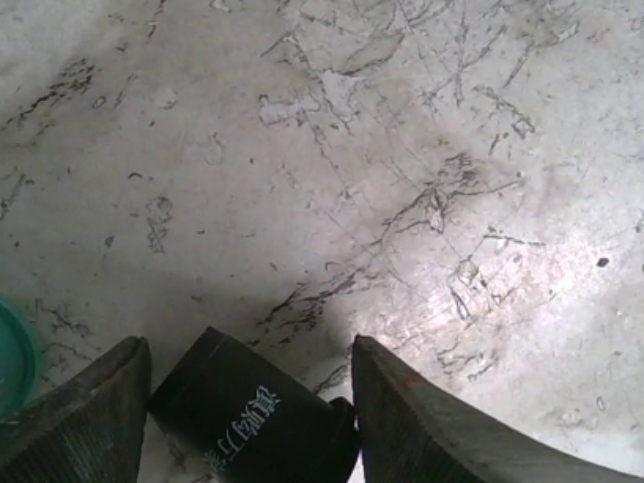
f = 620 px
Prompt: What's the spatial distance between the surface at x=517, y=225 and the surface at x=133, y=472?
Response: 11.0 cm

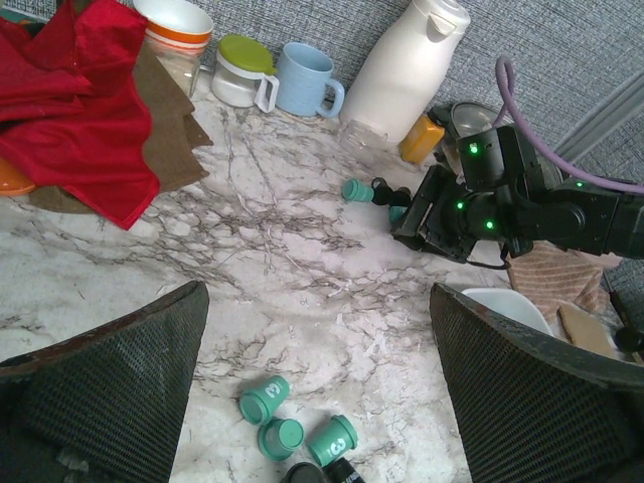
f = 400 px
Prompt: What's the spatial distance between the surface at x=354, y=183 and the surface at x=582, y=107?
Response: 66.3 cm

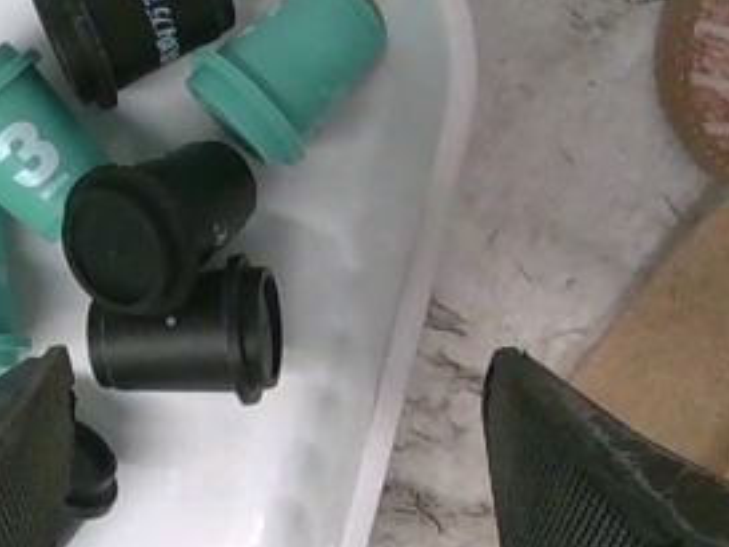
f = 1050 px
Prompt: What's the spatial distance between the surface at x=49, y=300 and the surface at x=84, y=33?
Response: 7.2 cm

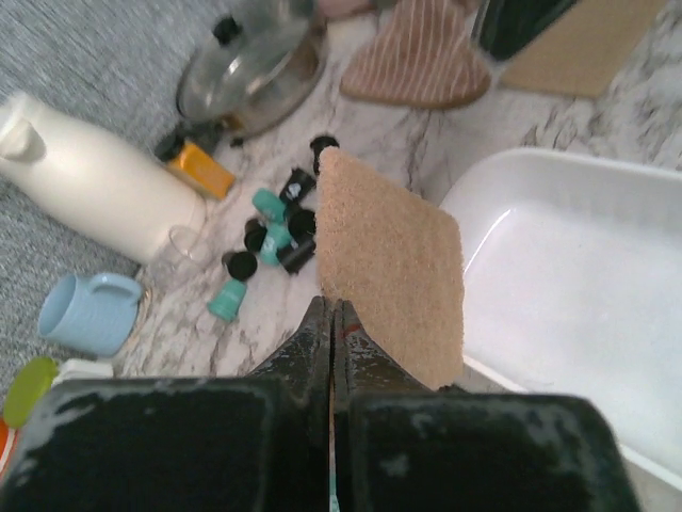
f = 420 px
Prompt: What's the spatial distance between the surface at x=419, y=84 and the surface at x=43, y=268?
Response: 57.0 cm

